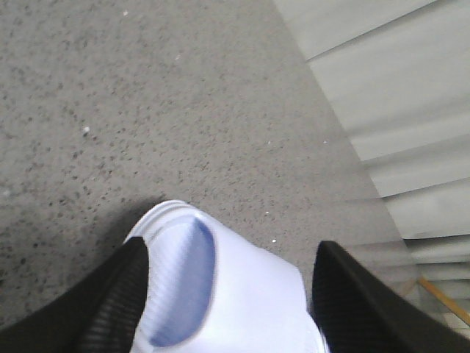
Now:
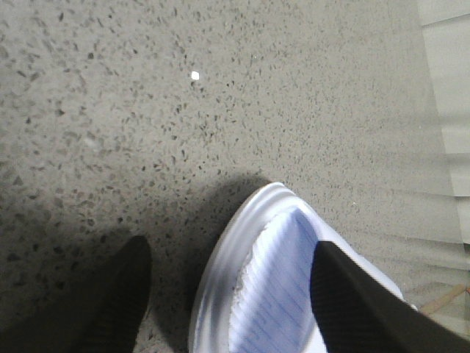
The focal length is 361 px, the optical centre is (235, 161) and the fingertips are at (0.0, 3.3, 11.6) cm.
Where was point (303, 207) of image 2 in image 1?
[199, 215]
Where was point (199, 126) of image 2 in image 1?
[97, 166]
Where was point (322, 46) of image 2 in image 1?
[206, 91]
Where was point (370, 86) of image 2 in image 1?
[262, 115]
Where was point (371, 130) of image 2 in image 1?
[271, 150]
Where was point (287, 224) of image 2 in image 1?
[187, 230]
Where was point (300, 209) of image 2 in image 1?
[196, 216]
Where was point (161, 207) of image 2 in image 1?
[71, 233]
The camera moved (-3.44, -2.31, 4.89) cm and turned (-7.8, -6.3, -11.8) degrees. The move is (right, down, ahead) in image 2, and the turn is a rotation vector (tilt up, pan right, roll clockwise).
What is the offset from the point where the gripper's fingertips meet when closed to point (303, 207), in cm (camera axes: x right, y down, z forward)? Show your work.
Same point in image 1: (199, 215)
Lens distortion: small
With the camera's turn undone = (199, 215) rotated by (7.8, 6.3, 11.8) degrees = (234, 161)
Shift in x = 234 − 303 = -69 px
Pixels from centre = 234 − 235 = -1 px
Depth = (focal length × move right − pixels from centre × move ahead) ÷ shift = (361 × (-3.44) − (-1) × 4.89) ÷ (-69) = (-1241.84 − (-4.89)) ÷ (-69) = -1236.95 ÷ (-69) = 17.9 cm
Right of the camera = (x − centre x) × depth ÷ focal length = (303 − 235) × 17.9 ÷ 361 = 3.4 cm
Down from the camera = (y − centre y) × depth ÷ focal length = (207 − 161) × 17.9 ÷ 361 = 2.3 cm
Offset = (right, down, depth) − fingertips = (3.4, 2.3, 17.9) − (0.0, 3.3, 11.6) = (3.4, -1.0, 6.3) cm
Is that point where the fingertips would close? no
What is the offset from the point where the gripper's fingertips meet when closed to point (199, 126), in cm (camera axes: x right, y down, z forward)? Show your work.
Same point in image 1: (97, 166)
Lens distortion: small
With the camera's turn undone = (97, 166) rotated by (7.8, 6.3, 11.8) degrees = (146, 94)
Shift in x = 146 − 199 = -53 px
Pixels from centre = 146 − 235 = -89 px
Depth = (focal length × move right − pixels from centre × move ahead) ÷ shift = (361 × (-3.44) − (-89) × 4.89) ÷ (-53) = (-1241.84 − (-435.21)) ÷ (-53) = -806.63 ÷ (-53) = 15.2 cm
Right of the camera = (x − centre x) × depth ÷ focal length = (199 − 235) × 15.2 ÷ 361 = -1.5 cm
Down from the camera = (y − centre y) × depth ÷ focal length = (126 − 161) × 15.2 ÷ 361 = -1.5 cm
Offset = (right, down, depth) − fingertips = (-1.5, -1.5, 15.2) − (0.0, 3.3, 11.6) = (-1.5, -4.8, 3.6) cm
Is that point where the fingertips would close? no
